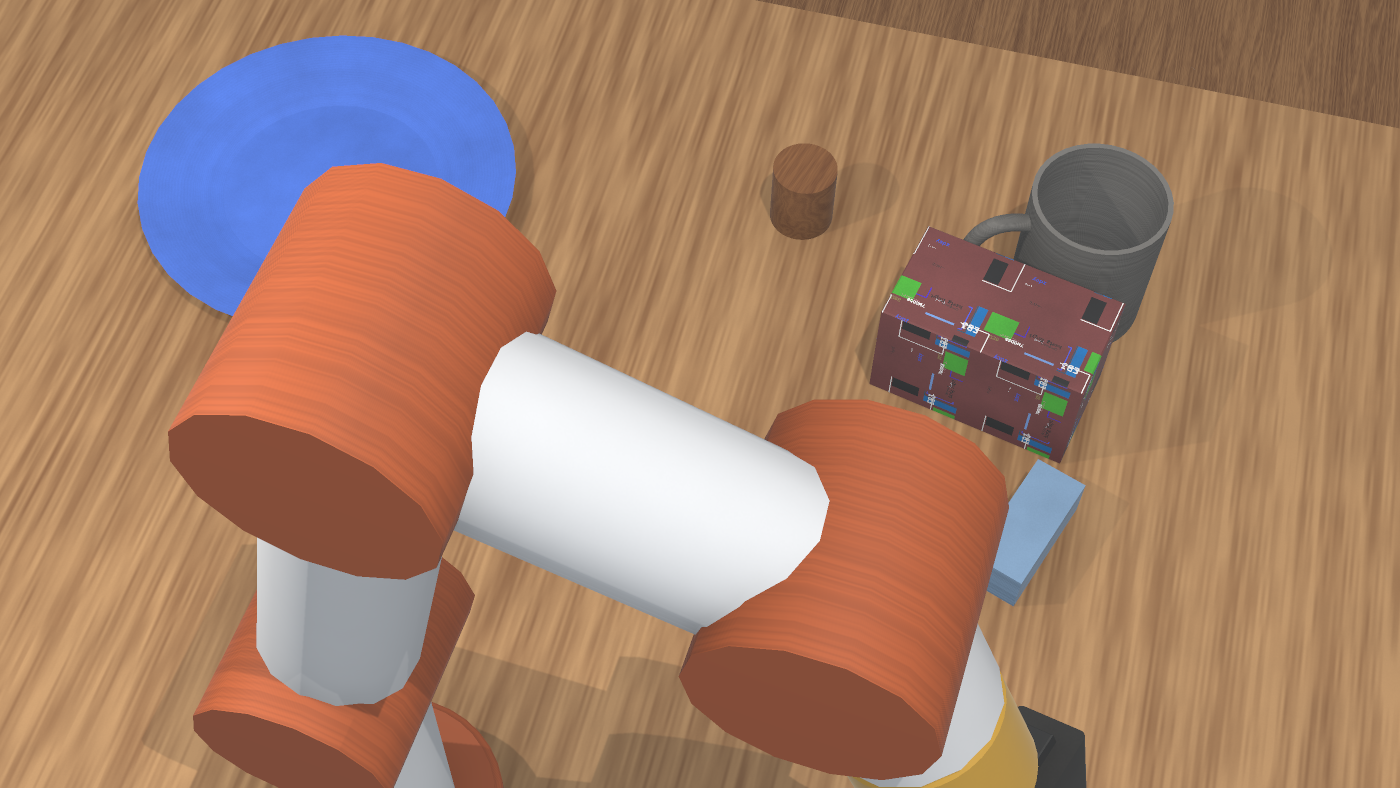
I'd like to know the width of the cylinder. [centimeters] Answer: 3.6 cm
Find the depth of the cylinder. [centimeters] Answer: 109.6 cm
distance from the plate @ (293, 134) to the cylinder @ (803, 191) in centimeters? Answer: 32.5 cm
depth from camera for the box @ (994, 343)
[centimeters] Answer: 100.5 cm
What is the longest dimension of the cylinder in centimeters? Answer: 5.7 cm
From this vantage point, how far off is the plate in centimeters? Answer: 116.7 cm
